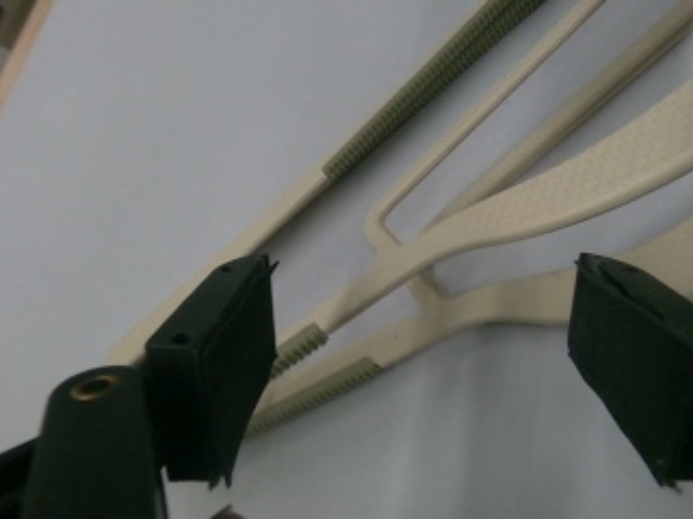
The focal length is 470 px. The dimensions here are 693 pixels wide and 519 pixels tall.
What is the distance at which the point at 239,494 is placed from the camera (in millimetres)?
166

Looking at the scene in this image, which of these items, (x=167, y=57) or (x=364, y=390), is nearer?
(x=364, y=390)

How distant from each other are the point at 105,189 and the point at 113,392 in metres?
0.235

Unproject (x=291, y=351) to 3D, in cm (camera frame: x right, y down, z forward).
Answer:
(-1.7, 2.9, 15.2)

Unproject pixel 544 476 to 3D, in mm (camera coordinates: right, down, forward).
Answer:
(53, 59, 123)

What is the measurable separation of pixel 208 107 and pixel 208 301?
194mm

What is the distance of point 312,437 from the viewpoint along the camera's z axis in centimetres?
15.9

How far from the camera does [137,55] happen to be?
0.302 metres

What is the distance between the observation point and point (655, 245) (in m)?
0.117

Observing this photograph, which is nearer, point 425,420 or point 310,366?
point 425,420

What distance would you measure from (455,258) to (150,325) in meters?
0.133

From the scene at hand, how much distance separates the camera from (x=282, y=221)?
0.639 feet

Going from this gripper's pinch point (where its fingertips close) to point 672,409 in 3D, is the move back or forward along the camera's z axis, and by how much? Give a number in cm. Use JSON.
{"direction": "back", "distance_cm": 4.6}

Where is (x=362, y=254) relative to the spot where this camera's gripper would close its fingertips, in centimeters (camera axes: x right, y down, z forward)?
(-1.0, -1.0, 6.1)

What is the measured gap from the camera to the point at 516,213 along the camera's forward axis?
9.6cm

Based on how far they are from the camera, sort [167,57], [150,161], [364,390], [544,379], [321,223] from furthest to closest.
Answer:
[167,57], [150,161], [321,223], [364,390], [544,379]

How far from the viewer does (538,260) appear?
0.142 metres

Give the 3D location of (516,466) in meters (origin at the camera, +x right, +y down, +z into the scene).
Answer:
(0.047, 0.057, 0.127)

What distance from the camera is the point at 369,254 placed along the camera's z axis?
0.564 feet

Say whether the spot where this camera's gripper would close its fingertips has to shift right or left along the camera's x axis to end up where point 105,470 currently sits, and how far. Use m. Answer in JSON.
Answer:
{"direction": "left", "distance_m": 0.043}

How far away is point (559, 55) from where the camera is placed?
16.2cm

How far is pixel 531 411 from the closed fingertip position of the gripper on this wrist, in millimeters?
53

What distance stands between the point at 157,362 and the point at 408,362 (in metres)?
0.097

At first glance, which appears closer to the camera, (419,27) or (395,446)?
(395,446)

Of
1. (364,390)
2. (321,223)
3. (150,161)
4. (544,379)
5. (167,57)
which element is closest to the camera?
(544,379)

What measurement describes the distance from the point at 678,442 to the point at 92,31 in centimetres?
40.7

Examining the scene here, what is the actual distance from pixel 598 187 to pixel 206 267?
0.164 metres
